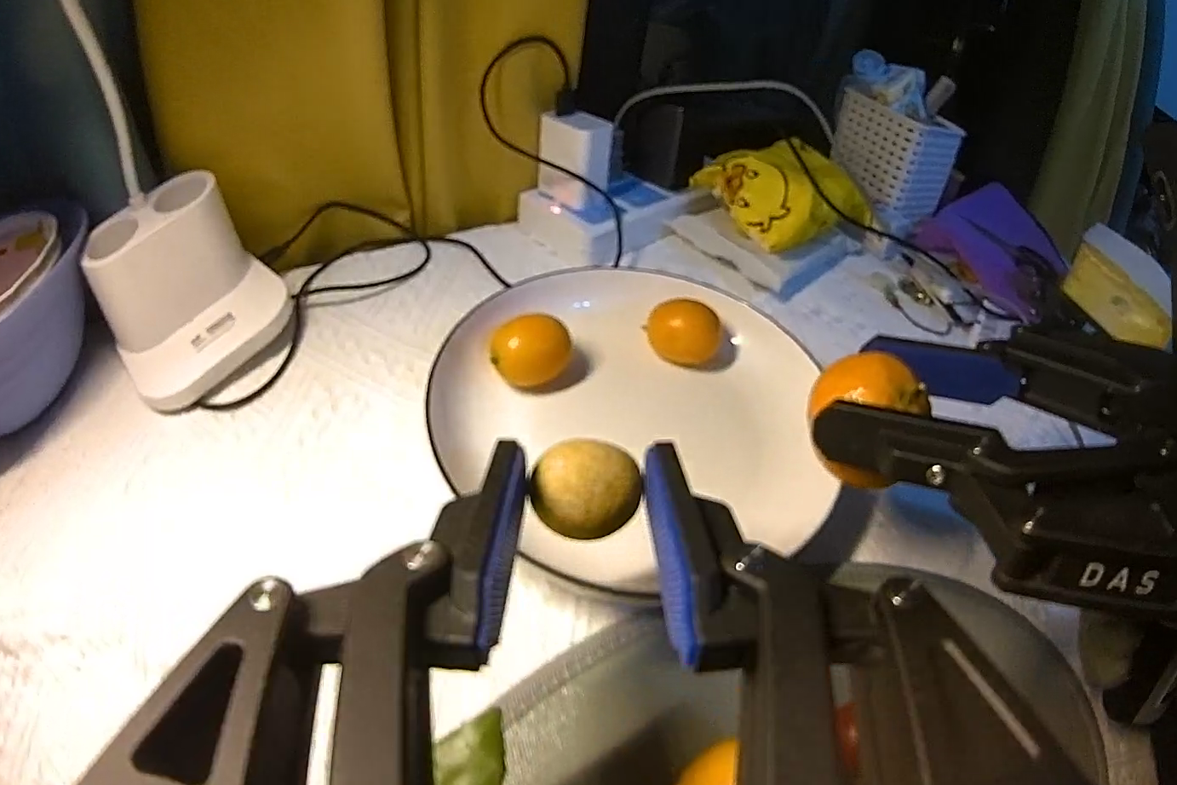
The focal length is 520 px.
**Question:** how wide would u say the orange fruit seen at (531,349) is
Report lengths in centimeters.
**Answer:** Roughly 3.5 centimeters

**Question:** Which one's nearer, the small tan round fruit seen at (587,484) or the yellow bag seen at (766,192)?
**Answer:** The small tan round fruit

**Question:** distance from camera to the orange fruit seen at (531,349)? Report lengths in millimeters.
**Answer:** Roughly 222 millimeters

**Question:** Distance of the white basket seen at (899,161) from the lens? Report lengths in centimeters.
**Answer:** Roughly 36.9 centimeters

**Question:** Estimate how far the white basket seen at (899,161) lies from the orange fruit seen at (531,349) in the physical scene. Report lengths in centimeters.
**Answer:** Roughly 36.2 centimeters

